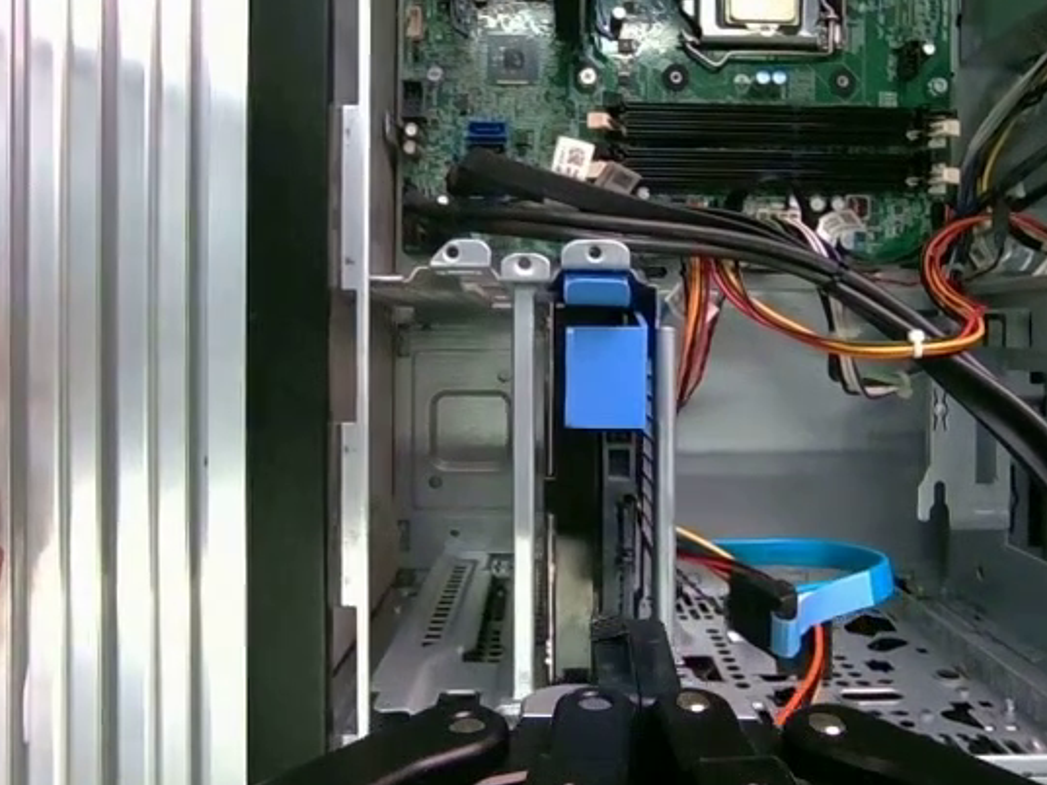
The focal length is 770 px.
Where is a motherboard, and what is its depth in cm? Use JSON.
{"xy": [732, 37], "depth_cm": 33.3}
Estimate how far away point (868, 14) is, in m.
0.340
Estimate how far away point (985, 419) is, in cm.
25.2
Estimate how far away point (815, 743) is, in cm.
10.3
